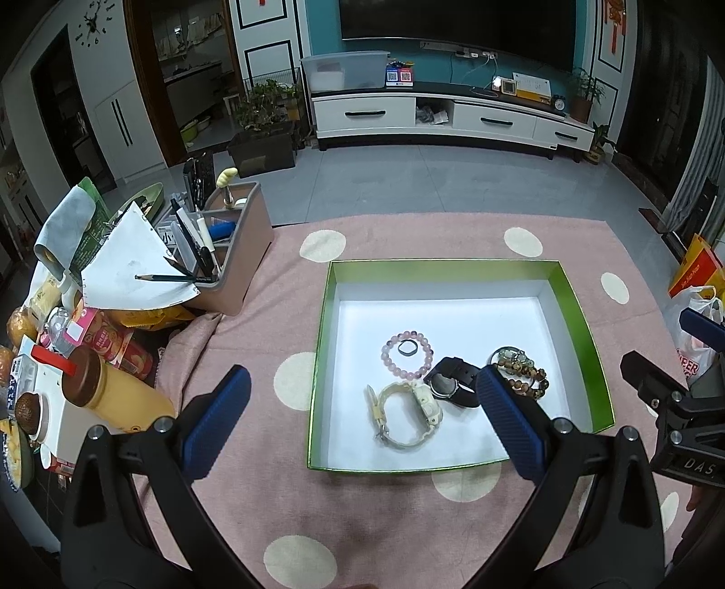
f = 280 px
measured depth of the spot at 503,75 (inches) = 53.2
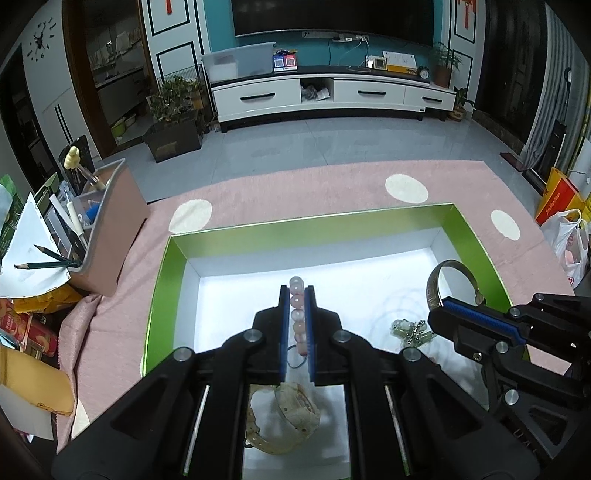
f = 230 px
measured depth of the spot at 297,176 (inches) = 13.3
